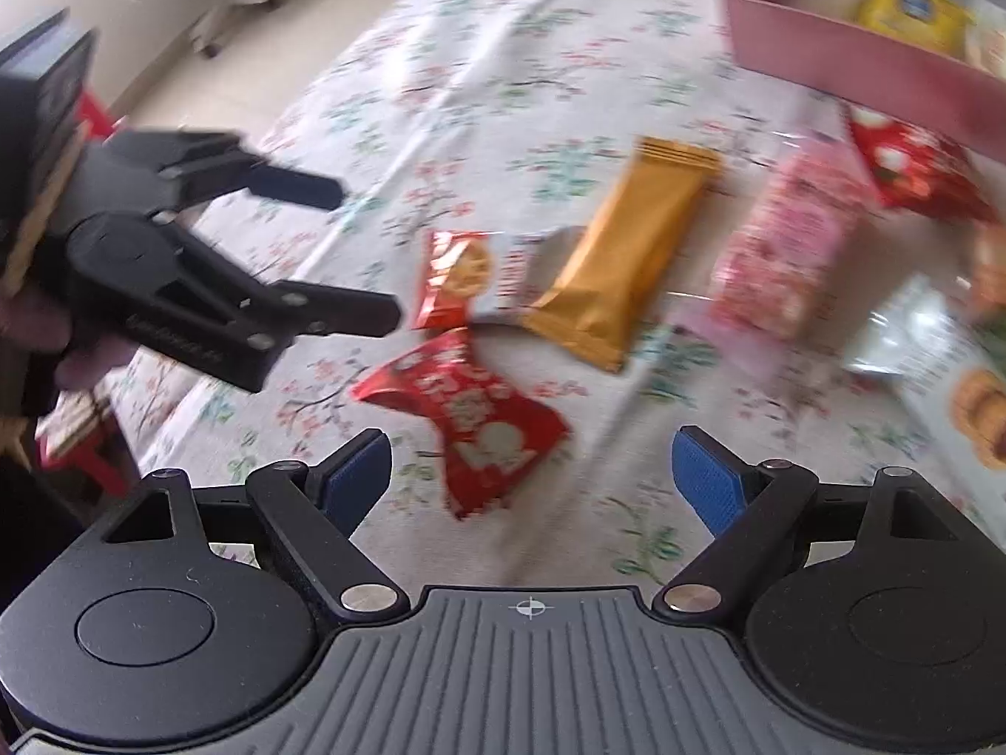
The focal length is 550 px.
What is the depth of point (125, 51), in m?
1.682
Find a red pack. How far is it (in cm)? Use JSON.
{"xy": [493, 428], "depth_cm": 18.3}
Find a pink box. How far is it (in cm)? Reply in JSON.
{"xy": [772, 38], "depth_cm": 22.6}
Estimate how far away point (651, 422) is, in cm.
18.7
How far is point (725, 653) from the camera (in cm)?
4.6
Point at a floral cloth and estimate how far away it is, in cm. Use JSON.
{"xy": [496, 101], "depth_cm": 30.7}
